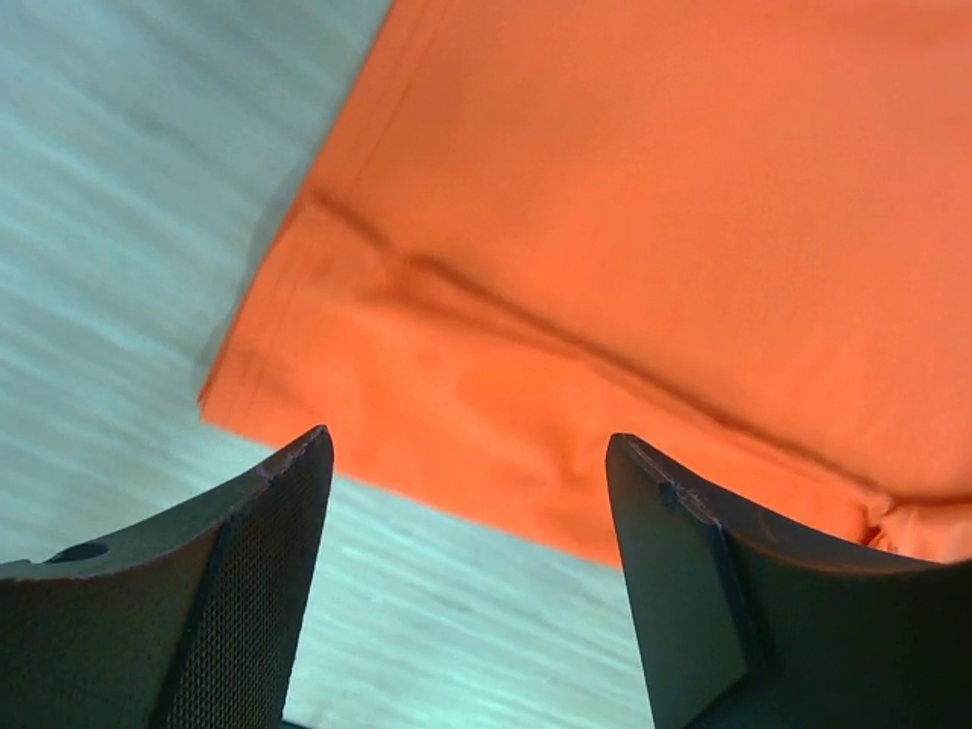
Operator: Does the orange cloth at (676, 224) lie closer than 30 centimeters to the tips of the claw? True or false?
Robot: true
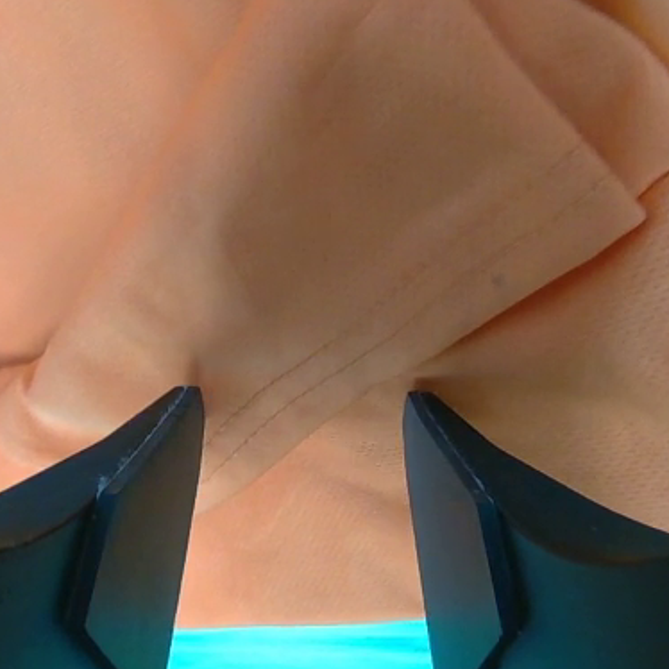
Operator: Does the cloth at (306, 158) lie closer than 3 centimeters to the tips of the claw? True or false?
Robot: false
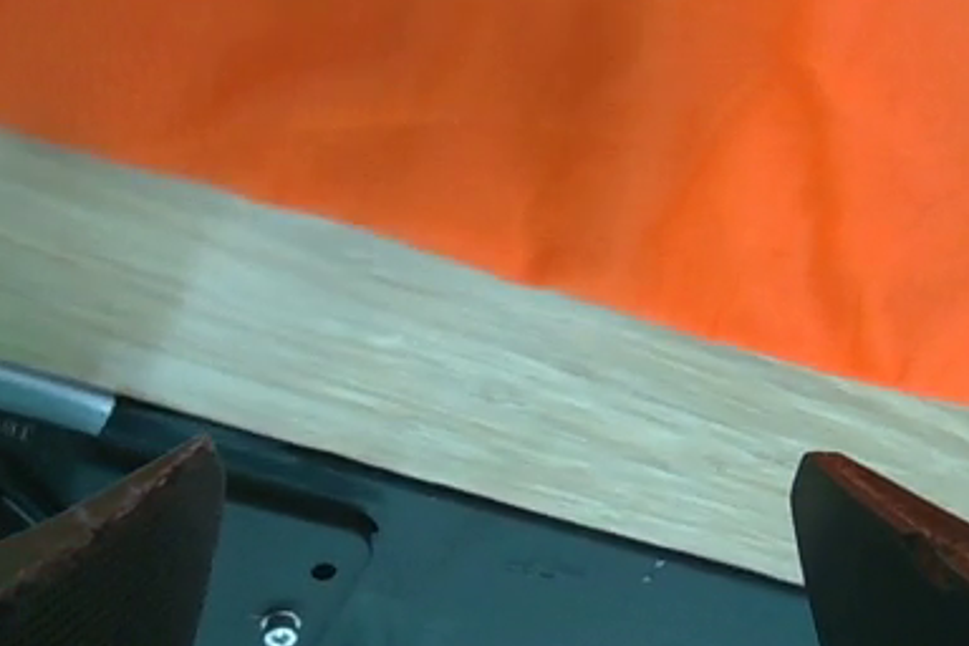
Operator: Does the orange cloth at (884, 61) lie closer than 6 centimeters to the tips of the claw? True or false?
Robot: false
